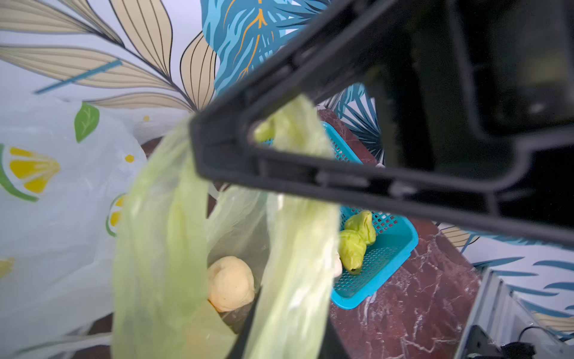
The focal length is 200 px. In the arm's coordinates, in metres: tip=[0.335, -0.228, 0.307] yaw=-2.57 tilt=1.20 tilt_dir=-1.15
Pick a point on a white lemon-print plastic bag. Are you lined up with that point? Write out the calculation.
White lemon-print plastic bag: pixel (72, 157)
Where the gripper would land if lowered straight down: (218, 340)
Gap right in the image ≈ -0.227 m
Gap up in the image ≈ 0.160 m
Image right, in the arm's axes = (cos(yaw), sin(yaw)) = (cos(-2.57), sin(-2.57)) = (-0.841, -0.541)
Image up, in the arm's axes = (-sin(yaw), cos(yaw)) = (0.541, -0.841)
Move = gap right × image right + gap up × image up = -0.227 × (-0.841, -0.541) + 0.160 × (0.541, -0.841) = (0.277, -0.012) m
New position = tip + move = (0.335, -0.228) + (0.277, -0.012) = (0.612, -0.240) m
Length of the move = √(0.277² + (-0.012)²) = 0.277 m
Lined up (within 0.02 m)? 0.277 ≥ 0.02, so no
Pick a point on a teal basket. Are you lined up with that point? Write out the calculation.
Teal basket: pixel (387, 253)
Where the gripper would land if lowered straight down: (218, 340)
Gap right in the image ≈ 0.293 m
Gap up in the image ≈ 0.129 m
Image right, in the arm's axes = (cos(yaw), sin(yaw)) = (cos(-2.57), sin(-2.57)) = (-0.841, -0.541)
Image up, in the arm's axes = (-sin(yaw), cos(yaw)) = (0.541, -0.841)
Move = gap right × image right + gap up × image up = 0.293 × (-0.841, -0.541) + 0.129 × (0.541, -0.841) = (-0.177, -0.267) m
New position = tip + move = (0.335, -0.228) + (-0.177, -0.267) = (0.158, -0.495) m
Length of the move = √((-0.177)² + (-0.267)²) = 0.320 m
Lined up (within 0.02 m)? 0.320 ≥ 0.02, so no
